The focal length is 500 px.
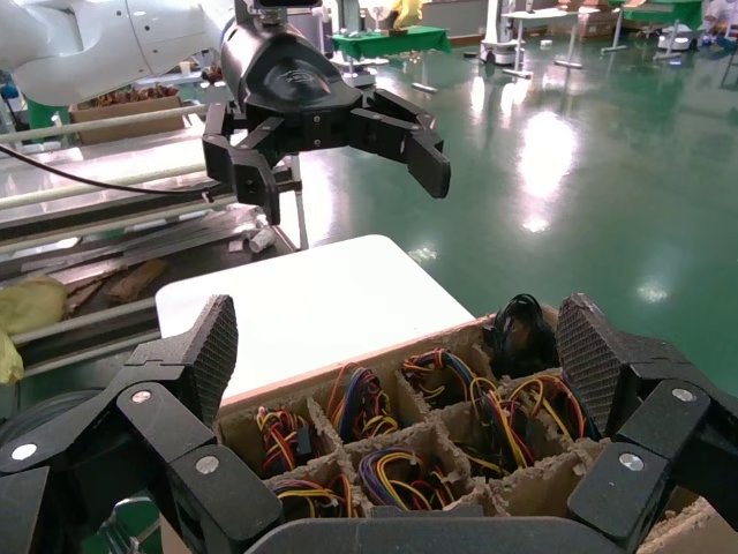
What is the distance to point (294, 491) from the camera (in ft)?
1.35

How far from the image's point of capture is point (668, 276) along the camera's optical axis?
233.1cm

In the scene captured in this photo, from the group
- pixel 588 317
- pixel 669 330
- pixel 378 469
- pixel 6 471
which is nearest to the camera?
pixel 6 471

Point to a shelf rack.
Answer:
[20,230]

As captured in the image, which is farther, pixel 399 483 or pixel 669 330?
pixel 669 330

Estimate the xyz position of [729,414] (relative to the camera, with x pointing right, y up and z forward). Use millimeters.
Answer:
(68, -26, 94)

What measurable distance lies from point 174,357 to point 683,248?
9.501 feet

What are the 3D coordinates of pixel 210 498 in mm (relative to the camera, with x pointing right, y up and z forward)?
(-23, -33, 73)

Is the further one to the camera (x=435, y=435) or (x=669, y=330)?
(x=669, y=330)

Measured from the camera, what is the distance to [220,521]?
0.229 feet

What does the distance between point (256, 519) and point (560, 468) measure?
412 millimetres

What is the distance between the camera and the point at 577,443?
17.22 inches

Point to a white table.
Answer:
[309, 307]

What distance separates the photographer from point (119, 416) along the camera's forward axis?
0.314ft

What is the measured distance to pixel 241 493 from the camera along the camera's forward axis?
0.244 feet

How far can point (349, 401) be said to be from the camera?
479 millimetres

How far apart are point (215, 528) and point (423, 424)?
41.1 centimetres

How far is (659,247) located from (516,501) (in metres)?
2.51

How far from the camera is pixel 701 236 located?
260.1cm
